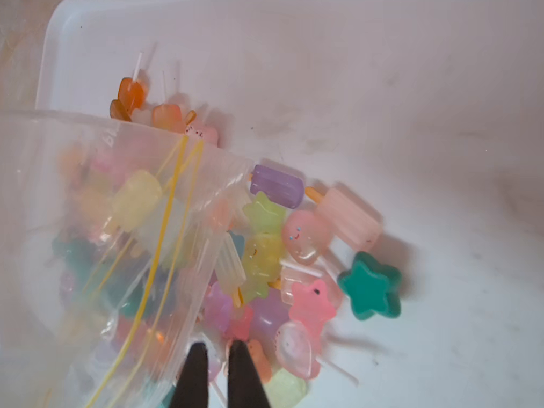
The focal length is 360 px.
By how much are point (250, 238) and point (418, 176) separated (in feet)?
0.252

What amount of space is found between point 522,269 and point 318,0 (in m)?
0.126

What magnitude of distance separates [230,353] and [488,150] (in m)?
0.110

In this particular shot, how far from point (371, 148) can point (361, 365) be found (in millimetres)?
83

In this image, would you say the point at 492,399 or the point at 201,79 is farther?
the point at 201,79

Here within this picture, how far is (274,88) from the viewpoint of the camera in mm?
179

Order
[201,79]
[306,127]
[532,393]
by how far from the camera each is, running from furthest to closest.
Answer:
[201,79] > [306,127] > [532,393]

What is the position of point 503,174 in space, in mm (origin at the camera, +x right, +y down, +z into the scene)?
(77, -11, 138)

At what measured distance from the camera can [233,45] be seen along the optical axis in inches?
7.48

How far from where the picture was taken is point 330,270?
16.8 centimetres

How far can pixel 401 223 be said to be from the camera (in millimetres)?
154

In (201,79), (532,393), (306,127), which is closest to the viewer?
(532,393)

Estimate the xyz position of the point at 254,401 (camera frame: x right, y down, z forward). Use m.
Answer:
(-0.004, 0.036, 0.078)

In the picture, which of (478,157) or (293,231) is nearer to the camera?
(478,157)

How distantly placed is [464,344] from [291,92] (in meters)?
0.114

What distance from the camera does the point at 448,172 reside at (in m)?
0.146

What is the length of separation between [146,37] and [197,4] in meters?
0.046

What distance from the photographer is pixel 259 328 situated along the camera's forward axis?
0.183 m

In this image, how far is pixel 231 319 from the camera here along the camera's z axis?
0.185 m

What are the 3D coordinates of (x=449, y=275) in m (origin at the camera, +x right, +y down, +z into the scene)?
(0.062, 0.023, 0.148)

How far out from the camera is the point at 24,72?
0.318 m

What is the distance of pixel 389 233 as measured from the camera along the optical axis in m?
0.156
